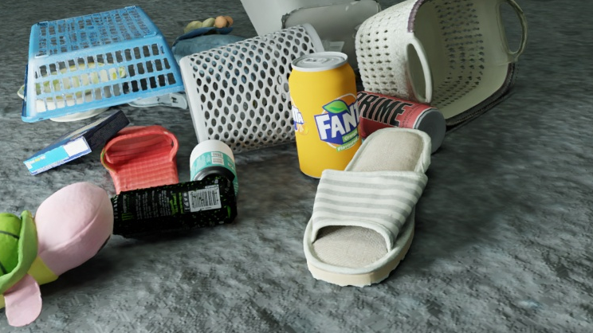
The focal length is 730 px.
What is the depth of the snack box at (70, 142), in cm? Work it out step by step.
Opposite edges: (28, 169), (128, 119)
Actual size ≈ 15.5 cm
Size in the image = √((128 − 28)² + (169 − 119)²) = 112 px
Depth = focal length × actual size ÷ size in the image = 730 × 15.5 ÷ 112 = 101.0 cm
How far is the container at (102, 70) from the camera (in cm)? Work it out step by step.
Opposite edges: (23, 97), (178, 66)
Actual size ≈ 26.7 cm
Size in the image = √((178 − 23)² + (97 − 66)²) = 158 px
Depth = focal length × actual size ÷ size in the image = 730 × 26.7 ÷ 158 = 123.4 cm
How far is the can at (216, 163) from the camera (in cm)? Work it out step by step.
Opposite edges: (197, 144), (237, 192)
Actual size ≈ 7.5 cm
Size in the image = √((237 − 197)² + (192 − 144)²) = 62 px
Depth = focal length × actual size ÷ size in the image = 730 × 7.5 ÷ 62 = 88.3 cm
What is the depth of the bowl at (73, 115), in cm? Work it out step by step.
Opposite edges: (18, 89), (97, 115)
Actual size ≈ 14.6 cm
Size in the image = √((97 − 18)² + (115 − 89)²) = 83 px
Depth = focal length × actual size ÷ size in the image = 730 × 14.6 ÷ 83 = 128.4 cm
